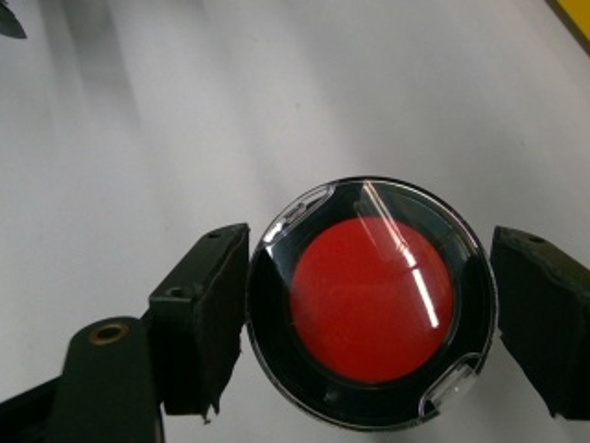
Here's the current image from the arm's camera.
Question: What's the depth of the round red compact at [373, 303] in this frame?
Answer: Approx. 8.2 cm

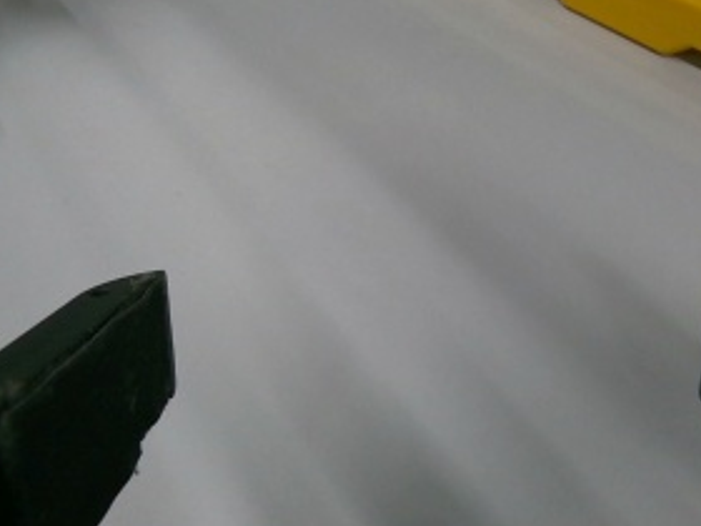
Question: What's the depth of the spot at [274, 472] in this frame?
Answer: Approx. 14.0 cm

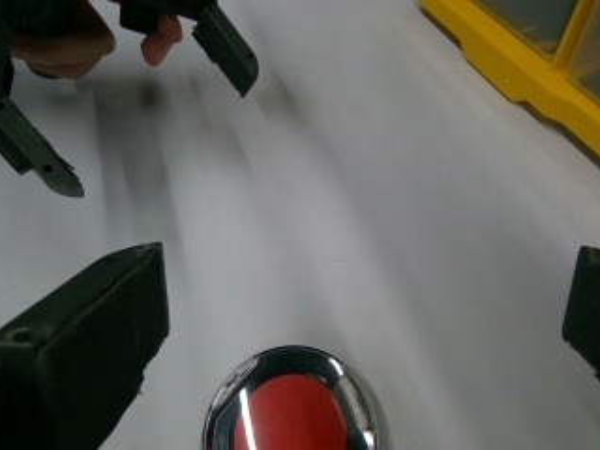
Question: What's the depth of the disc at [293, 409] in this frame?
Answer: Approx. 14.9 cm

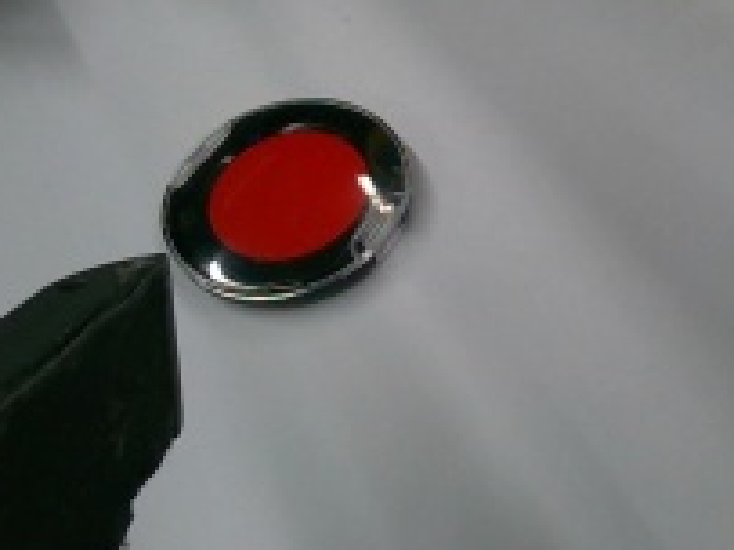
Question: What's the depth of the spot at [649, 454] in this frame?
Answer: Approx. 15.2 cm

